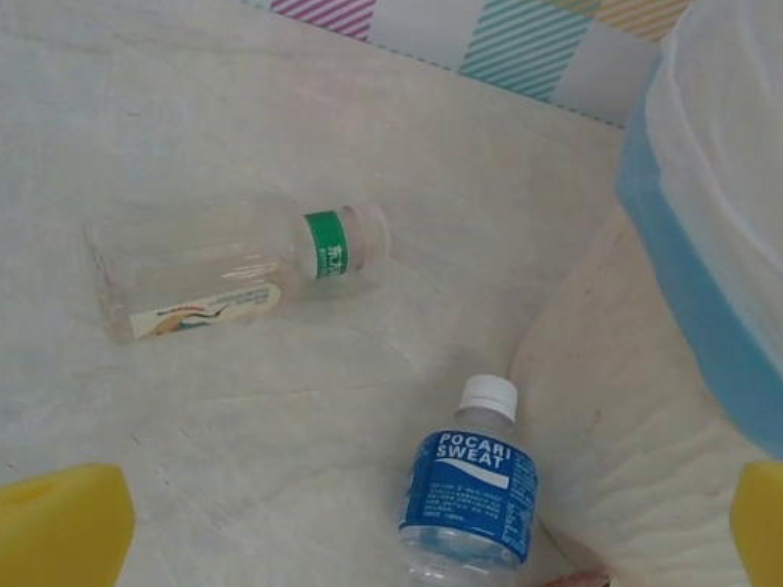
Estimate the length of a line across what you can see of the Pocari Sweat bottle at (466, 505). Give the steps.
Real span ≈ 6.1 cm
Endpoints: (406, 498), (533, 514)
Span in pixels = √((533 − 406)² + (514 − 498)²) = 128 px
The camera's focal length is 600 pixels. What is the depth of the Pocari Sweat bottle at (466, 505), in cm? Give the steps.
Distance from the camera = focal length × real span / span in pixels = 600 × 6.1 / 128 = 28.6 cm
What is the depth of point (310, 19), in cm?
52.7
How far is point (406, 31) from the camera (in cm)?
52.3
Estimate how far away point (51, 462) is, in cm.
29.0
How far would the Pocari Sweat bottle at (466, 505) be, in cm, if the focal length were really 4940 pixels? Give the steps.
Distance from the camera = focal length × real span / span in pixels = 4940 × 6.1 / 128 = 235.4 cm
